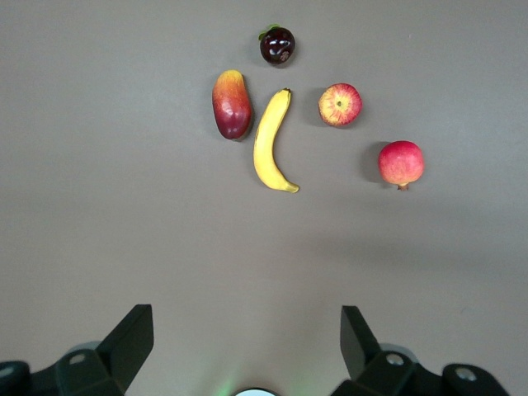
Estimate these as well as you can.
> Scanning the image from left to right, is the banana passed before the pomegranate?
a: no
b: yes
b
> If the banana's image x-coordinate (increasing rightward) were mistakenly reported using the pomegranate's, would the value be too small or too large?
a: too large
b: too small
a
